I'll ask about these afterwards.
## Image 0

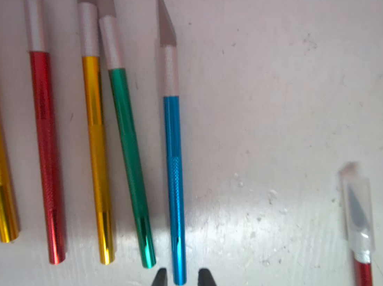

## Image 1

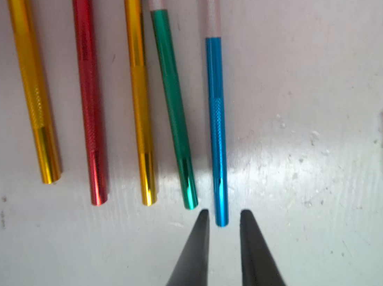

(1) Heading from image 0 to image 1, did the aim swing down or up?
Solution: down
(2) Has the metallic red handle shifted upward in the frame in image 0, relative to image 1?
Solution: no
